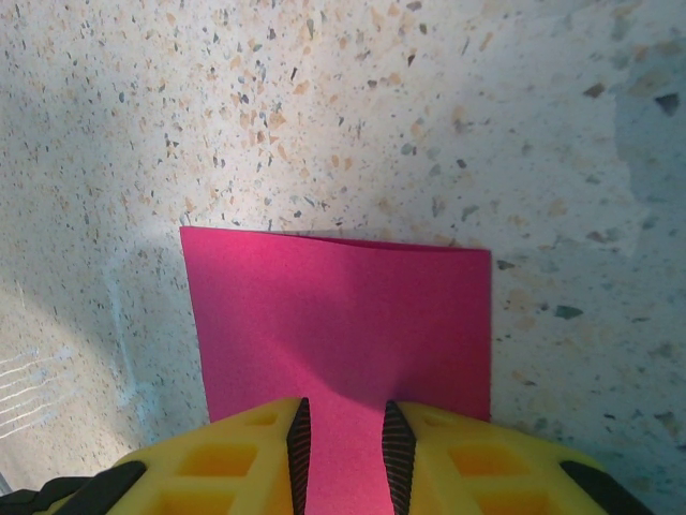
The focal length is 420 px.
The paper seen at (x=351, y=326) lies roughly 20 mm from the fingertips.
